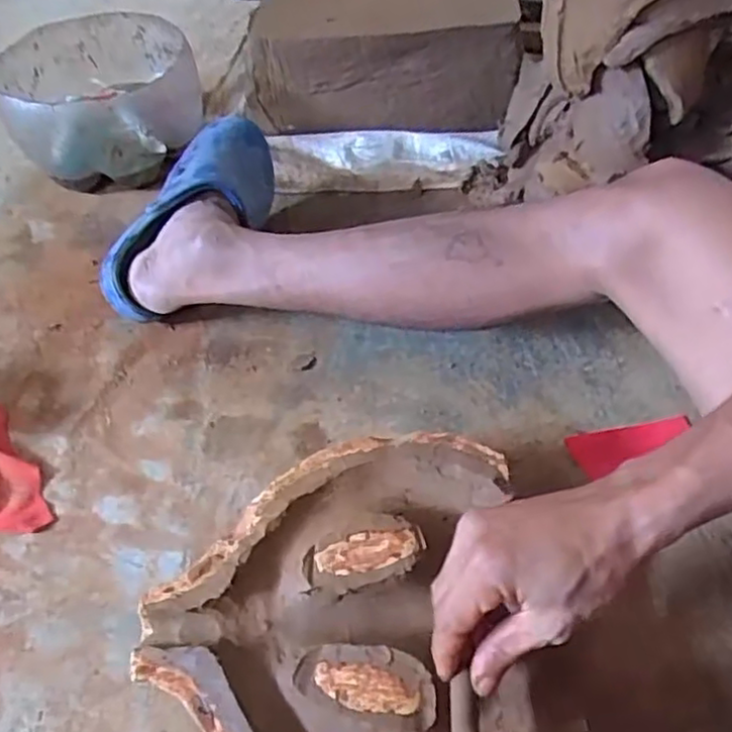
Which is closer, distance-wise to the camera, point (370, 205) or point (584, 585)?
point (584, 585)

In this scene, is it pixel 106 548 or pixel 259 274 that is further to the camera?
pixel 259 274

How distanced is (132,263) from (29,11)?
87.0cm

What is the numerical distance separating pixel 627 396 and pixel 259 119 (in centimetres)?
57.8

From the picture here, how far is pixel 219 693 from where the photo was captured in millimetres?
406

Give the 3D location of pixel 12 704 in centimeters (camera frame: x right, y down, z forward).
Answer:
(-25.1, 24.0, 46.0)

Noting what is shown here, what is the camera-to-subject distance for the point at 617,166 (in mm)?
620

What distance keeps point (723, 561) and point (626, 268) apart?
235mm

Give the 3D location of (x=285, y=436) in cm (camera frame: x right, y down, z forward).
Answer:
(-7.2, 6.4, 60.0)

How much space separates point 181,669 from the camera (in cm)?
42.2

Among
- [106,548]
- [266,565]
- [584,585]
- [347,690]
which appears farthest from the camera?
[106,548]

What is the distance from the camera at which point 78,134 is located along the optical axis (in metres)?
0.75

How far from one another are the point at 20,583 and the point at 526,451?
1.400ft

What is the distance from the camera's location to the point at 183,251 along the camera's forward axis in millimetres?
624

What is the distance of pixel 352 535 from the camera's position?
1.541 ft

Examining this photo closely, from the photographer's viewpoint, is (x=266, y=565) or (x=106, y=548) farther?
(x=106, y=548)

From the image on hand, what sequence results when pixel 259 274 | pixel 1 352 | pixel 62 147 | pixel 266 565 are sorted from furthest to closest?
pixel 62 147, pixel 1 352, pixel 259 274, pixel 266 565

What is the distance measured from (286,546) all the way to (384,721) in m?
0.14

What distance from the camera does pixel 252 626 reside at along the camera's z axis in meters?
0.45

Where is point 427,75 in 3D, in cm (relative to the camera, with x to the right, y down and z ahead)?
(7.1, -33.8, 81.4)

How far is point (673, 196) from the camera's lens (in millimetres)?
483

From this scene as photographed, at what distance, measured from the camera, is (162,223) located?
0.65 metres

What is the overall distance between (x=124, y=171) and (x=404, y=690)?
2.166 ft
